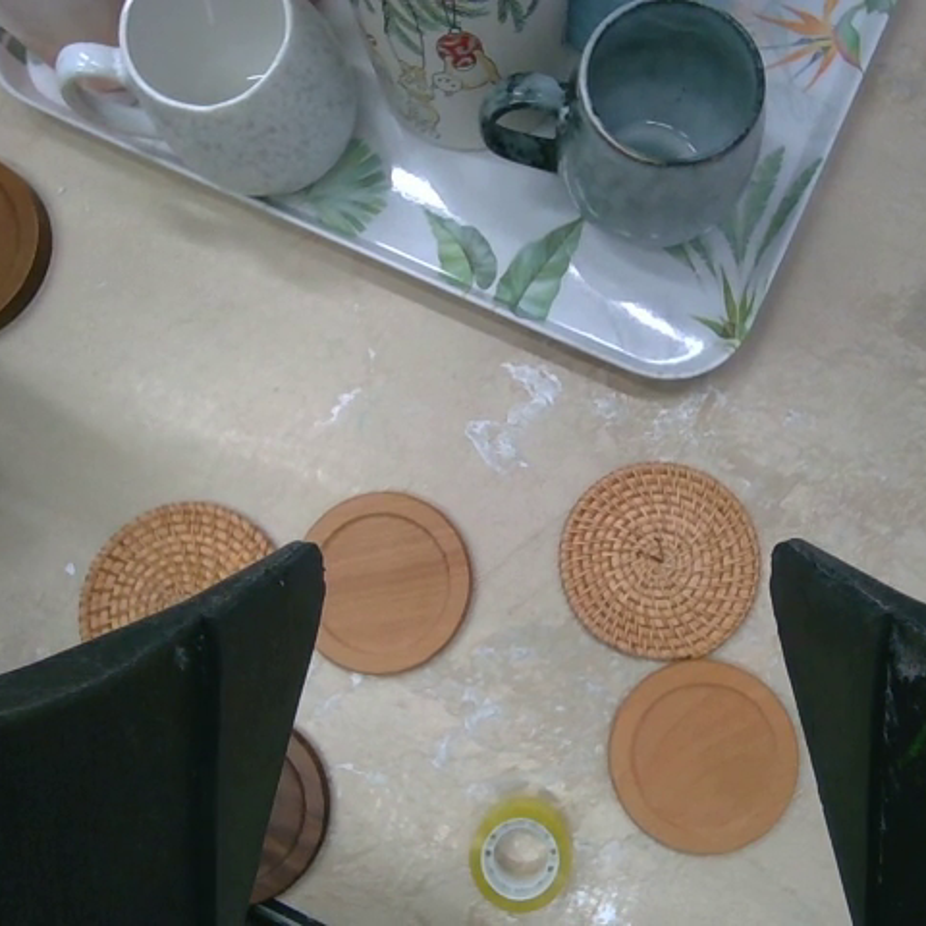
Prompt: Align with the woven coaster @ (x=660, y=558): left or right?
A) left
B) right
Response: B

Prompt: Could you tell me how far to the left or right the tray @ (x=425, y=211) is from the fingers?
A) right: 6.6 cm
B) left: 6.6 cm
Response: B

Prompt: If the gripper moves 5.2 cm in the direction it points, is it still short of the woven coaster @ (x=660, y=558), or not?
A) No
B) Yes
Response: B

Prompt: Tool tip moves 10 cm along its heading. Still short of the tray @ (x=425, y=211) afterwards?
A) Yes
B) No
Response: A

